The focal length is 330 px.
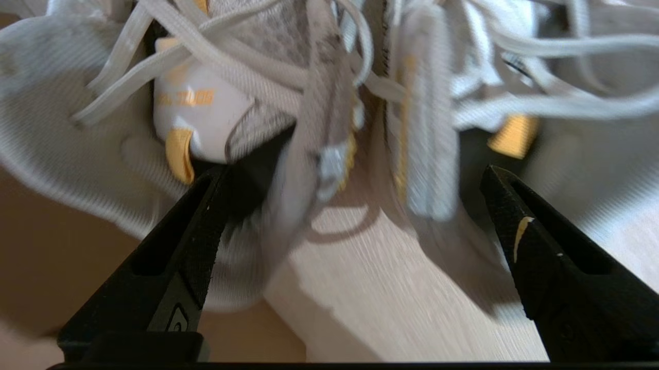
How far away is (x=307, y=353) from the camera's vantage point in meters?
0.277

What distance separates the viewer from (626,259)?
0.208 meters

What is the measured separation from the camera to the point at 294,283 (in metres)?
0.247

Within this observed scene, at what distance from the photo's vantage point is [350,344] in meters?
0.270

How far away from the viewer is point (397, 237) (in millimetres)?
221

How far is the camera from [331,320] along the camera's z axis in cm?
26.0

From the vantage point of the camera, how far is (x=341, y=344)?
0.271 meters

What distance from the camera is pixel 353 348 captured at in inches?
10.68

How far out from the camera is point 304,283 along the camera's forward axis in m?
0.246
